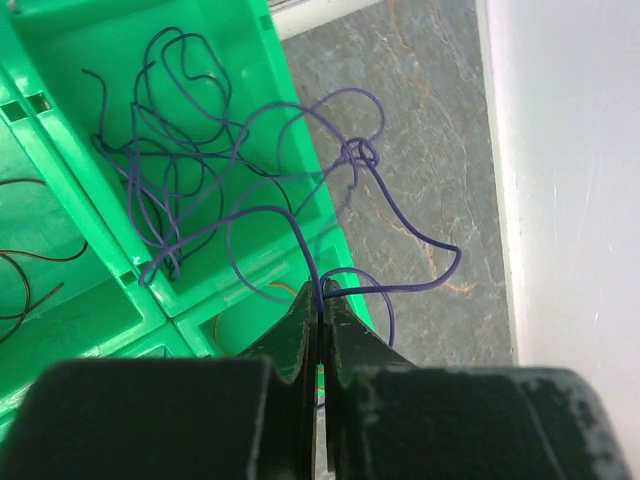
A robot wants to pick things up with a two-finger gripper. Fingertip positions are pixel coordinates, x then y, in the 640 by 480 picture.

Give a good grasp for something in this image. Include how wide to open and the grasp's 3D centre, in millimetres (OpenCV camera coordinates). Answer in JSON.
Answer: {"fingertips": [[420, 295], [427, 272]], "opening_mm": 29, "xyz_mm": [109, 48, 438]}

